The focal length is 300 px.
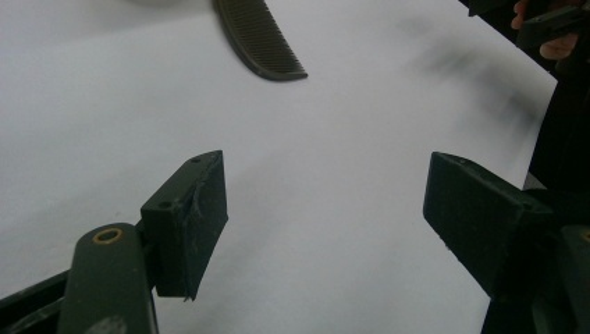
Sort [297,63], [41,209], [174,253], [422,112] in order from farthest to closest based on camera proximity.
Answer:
1. [422,112]
2. [297,63]
3. [41,209]
4. [174,253]

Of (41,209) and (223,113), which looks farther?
(223,113)

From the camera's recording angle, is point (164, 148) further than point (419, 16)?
No

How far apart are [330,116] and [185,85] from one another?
0.343ft

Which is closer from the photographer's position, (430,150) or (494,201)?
(494,201)

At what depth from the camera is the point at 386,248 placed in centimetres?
18.5

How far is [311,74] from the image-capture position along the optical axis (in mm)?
247

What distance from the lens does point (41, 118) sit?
14.9 cm

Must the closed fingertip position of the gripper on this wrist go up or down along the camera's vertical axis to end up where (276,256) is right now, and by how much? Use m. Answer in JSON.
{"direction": "down", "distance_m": 0.040}

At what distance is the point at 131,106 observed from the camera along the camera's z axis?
0.171 m

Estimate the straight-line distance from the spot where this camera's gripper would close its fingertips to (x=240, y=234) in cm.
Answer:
6.5

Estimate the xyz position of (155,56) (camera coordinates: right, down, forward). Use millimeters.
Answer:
(-91, -72, 197)

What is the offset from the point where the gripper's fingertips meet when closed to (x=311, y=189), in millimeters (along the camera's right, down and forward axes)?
(0, 8, 74)

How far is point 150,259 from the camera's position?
2.62 inches

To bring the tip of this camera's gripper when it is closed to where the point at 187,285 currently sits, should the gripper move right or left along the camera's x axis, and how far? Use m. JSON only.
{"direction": "left", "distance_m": 0.037}

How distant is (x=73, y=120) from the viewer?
0.507ft

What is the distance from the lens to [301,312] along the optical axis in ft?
0.485

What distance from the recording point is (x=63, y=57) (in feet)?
0.562

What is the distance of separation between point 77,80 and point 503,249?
20.8 cm

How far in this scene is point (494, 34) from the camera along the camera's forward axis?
45.3cm

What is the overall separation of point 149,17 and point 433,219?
0.734ft

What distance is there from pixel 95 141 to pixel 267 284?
4.49 inches

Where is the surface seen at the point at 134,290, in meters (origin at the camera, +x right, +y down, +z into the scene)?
(-0.027, 0.021, 0.051)

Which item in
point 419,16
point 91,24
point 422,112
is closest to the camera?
point 91,24

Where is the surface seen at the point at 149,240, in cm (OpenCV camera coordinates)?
(-3.3, 1.7, 6.9)

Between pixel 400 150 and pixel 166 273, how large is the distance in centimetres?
20.5
